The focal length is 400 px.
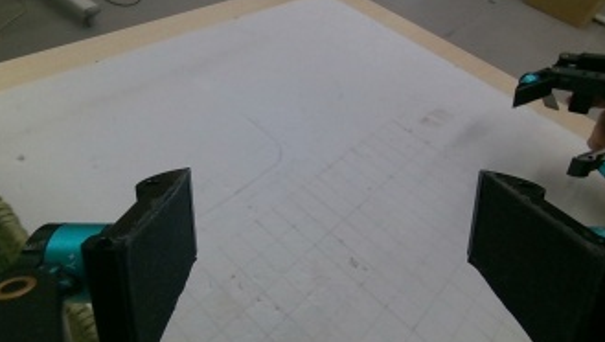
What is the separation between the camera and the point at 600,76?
38.6 cm

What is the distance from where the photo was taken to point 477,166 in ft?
1.417

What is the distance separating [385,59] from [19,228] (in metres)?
0.490

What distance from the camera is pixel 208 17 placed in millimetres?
563

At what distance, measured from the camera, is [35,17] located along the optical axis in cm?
154.3

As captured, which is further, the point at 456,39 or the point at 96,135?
the point at 456,39

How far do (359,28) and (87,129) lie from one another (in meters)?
0.410

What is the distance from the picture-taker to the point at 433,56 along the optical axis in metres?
0.590

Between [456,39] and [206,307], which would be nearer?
[206,307]

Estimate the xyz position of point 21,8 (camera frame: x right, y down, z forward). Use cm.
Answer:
(-112.6, -65.1, 156.6)

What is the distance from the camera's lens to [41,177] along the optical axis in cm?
31.1

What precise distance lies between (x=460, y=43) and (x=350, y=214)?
2.056m

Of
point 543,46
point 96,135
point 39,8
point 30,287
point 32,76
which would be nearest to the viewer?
point 30,287

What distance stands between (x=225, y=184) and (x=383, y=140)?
18.1 centimetres

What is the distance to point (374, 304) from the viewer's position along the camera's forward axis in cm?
29.6

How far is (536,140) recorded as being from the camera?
19.34 inches

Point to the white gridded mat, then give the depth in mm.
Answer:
[319,166], 382 mm

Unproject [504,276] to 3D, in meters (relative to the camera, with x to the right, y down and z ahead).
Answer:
(0.045, 0.024, 0.089)
